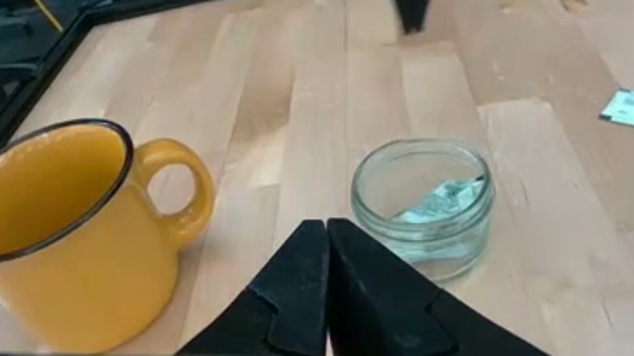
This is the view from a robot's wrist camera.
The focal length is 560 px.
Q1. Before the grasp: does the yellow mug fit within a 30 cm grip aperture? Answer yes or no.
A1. Yes.

